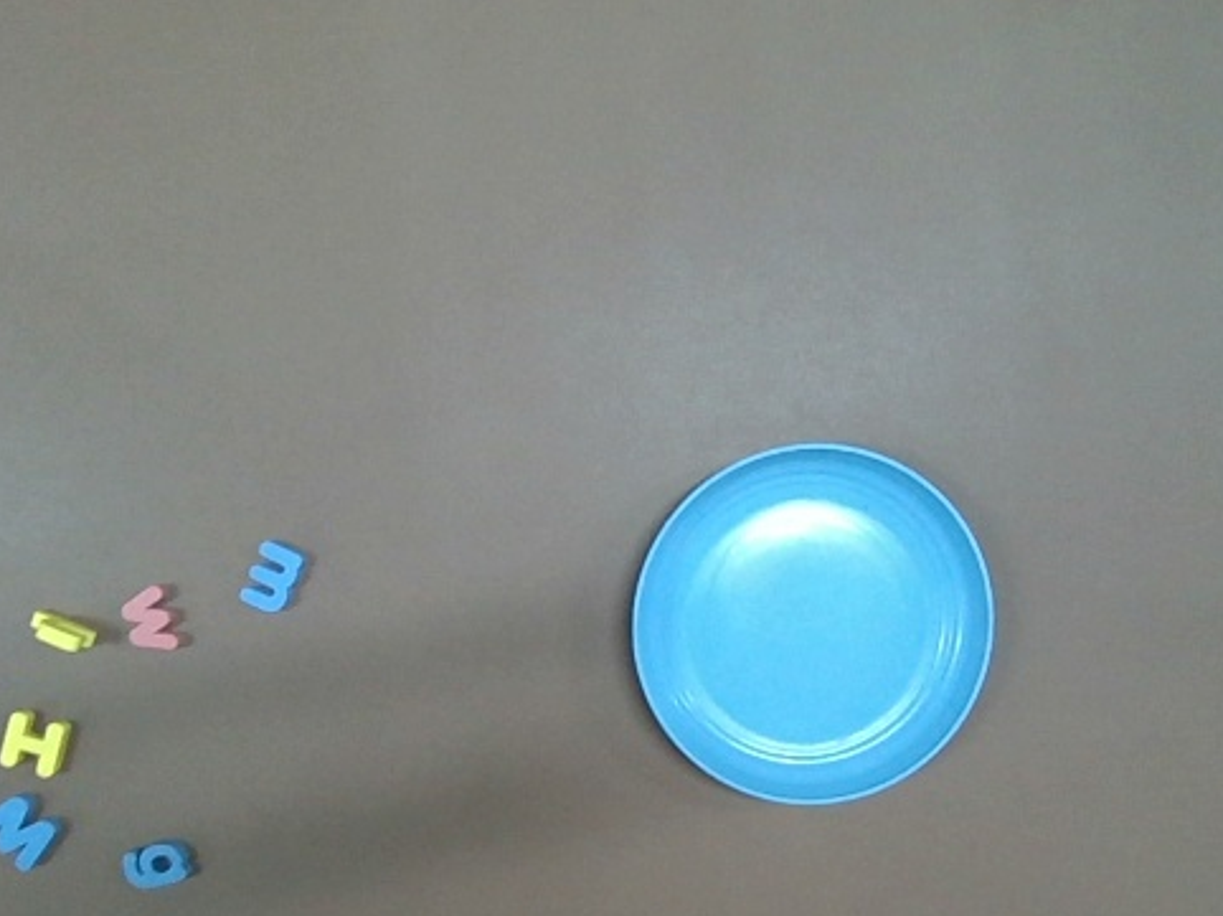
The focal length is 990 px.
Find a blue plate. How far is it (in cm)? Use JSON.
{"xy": [813, 589], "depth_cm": 55.4}
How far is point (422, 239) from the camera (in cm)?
52.3
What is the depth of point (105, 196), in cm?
51.2
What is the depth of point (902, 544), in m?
0.552
